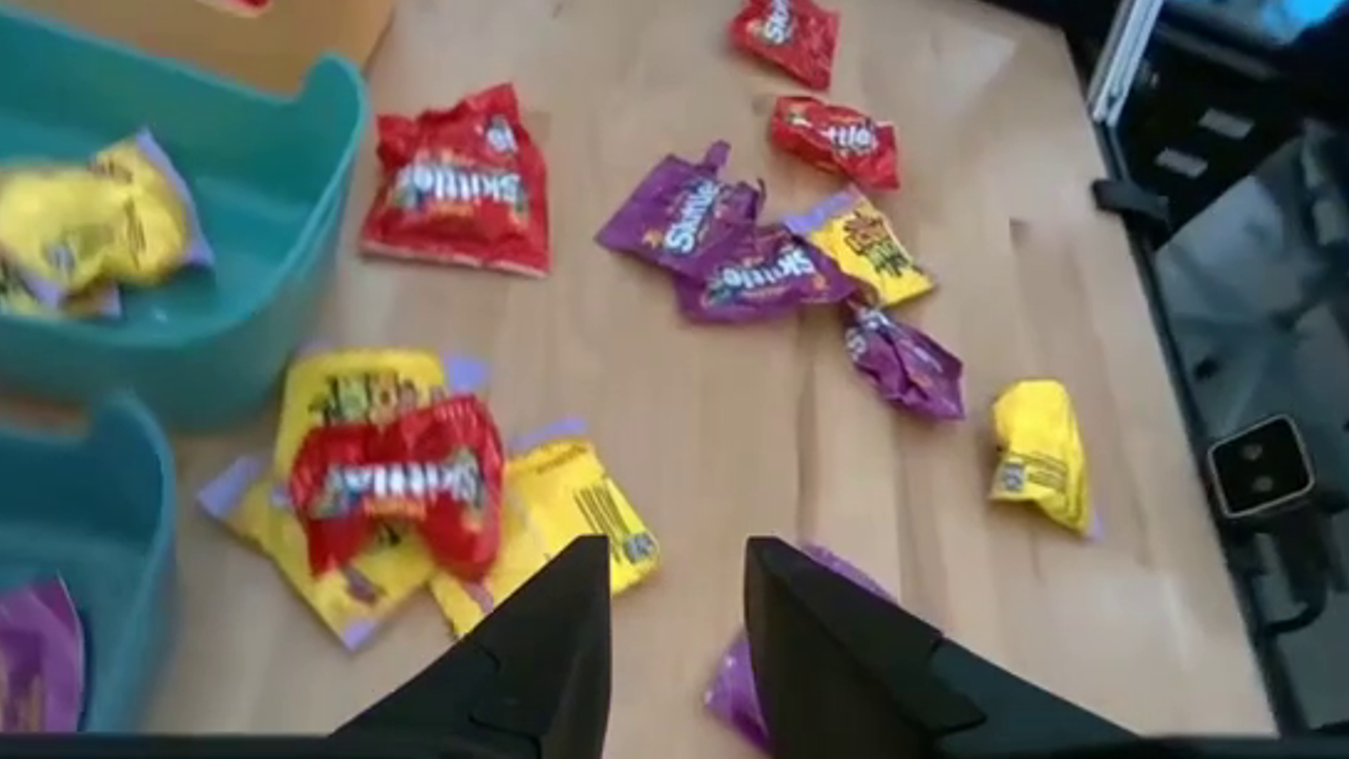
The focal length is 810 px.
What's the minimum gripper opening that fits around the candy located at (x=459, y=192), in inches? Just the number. 3.0
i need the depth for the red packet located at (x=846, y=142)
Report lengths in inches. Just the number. 18.1
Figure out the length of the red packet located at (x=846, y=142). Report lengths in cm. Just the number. 7.7
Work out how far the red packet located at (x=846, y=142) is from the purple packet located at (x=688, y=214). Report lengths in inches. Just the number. 5.1
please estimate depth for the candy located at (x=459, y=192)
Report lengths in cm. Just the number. 35.5
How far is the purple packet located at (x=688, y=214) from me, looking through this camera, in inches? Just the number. 15.6
